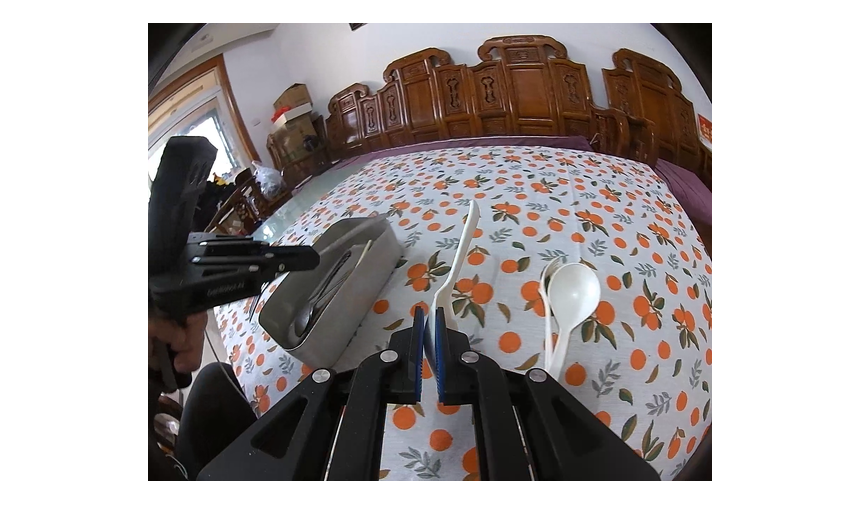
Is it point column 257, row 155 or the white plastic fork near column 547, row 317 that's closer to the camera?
The white plastic fork near column 547, row 317.
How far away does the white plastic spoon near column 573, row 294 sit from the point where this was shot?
0.174 m.
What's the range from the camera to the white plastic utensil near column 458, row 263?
0.157 m.
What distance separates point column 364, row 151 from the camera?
1.594 m.
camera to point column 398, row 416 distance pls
0.152 m.
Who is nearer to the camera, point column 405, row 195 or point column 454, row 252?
Point column 454, row 252.
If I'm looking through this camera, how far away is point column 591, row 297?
0.162 m.
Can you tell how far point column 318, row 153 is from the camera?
1.659 m.
